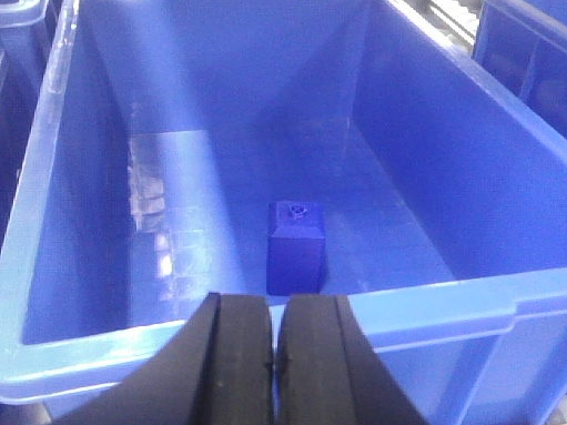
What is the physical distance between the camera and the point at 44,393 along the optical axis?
8.69 inches

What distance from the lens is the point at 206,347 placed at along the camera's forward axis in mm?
91

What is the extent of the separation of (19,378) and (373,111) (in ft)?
1.712

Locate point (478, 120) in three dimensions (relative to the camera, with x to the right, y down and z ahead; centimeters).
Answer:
(15.7, -7.4, 44.8)

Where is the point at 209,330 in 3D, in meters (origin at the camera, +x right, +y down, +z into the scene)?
(-0.013, 0.021, 0.098)

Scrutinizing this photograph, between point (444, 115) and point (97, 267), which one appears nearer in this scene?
point (97, 267)

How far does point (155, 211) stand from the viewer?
1.818 ft

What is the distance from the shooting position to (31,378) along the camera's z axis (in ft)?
0.709

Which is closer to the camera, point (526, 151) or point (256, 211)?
point (526, 151)

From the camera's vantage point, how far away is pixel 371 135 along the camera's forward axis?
66.4cm

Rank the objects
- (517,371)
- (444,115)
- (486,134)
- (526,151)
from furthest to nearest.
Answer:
(444,115)
(486,134)
(526,151)
(517,371)

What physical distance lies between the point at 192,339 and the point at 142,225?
0.458 m

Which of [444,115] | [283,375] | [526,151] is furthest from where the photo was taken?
[444,115]

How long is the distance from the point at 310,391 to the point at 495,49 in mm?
669

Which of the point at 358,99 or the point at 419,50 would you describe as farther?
the point at 358,99

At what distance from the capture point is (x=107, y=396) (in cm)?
7.5

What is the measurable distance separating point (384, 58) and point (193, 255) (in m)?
0.308

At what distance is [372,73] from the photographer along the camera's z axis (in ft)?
2.130

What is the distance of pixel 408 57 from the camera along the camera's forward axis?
22.01 inches

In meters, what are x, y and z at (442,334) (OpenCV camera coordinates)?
(0.073, 0.056, 0.257)

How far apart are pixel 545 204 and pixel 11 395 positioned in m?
0.341

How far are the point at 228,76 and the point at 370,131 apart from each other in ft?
0.603

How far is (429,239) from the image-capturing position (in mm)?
536
